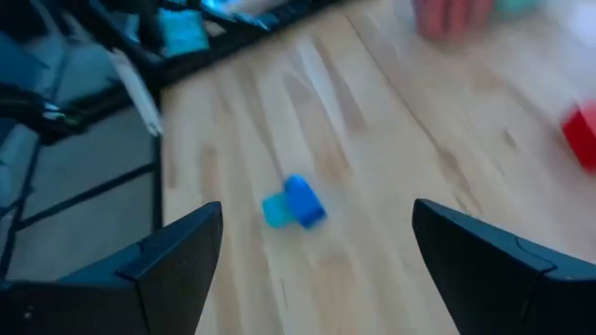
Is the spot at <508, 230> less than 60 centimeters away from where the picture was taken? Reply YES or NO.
YES
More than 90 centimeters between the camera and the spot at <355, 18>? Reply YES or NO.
NO
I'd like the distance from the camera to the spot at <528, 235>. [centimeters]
28.6 centimeters
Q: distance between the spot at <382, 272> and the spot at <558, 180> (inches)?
7.8 inches
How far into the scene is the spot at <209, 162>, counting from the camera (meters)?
0.463 meters
